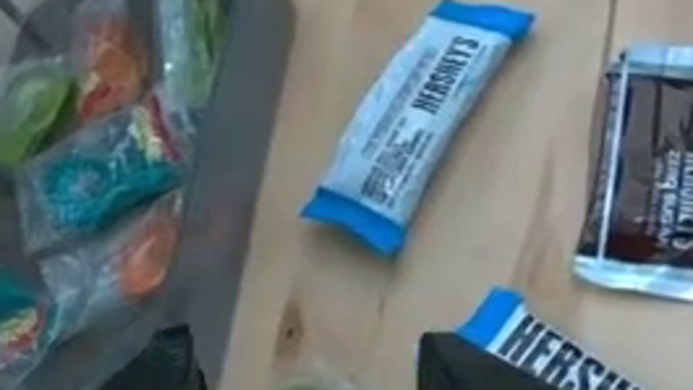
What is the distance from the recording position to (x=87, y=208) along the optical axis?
0.280 m

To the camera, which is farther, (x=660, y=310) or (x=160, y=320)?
(x=660, y=310)

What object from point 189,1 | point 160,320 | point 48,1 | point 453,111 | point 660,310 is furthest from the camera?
point 48,1

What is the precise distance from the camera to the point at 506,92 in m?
0.282

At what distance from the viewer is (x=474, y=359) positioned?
97mm

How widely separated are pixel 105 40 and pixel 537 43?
0.496ft

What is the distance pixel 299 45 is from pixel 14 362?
0.148 metres

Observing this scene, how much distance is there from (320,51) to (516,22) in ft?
0.222

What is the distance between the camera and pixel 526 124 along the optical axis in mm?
276

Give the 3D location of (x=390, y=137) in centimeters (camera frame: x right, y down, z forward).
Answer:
(1.2, -1.7, 26.5)

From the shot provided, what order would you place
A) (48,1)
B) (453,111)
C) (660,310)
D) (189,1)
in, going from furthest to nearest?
(48,1), (189,1), (453,111), (660,310)

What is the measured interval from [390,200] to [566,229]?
0.168 feet

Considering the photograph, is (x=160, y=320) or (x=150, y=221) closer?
(x=160, y=320)

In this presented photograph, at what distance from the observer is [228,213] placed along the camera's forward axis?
258 millimetres

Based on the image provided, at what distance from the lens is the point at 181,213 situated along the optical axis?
0.227 metres

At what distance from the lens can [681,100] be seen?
258mm

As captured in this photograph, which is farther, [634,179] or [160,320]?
[634,179]

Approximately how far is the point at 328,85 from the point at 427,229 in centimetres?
6.6

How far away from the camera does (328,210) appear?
0.263 metres

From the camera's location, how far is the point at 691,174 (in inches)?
9.78

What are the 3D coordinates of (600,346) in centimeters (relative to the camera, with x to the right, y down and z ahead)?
(6.8, 4.2, 24.2)

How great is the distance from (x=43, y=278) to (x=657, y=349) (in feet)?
0.622

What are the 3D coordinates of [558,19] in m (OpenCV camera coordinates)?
(0.067, -0.057, 0.289)
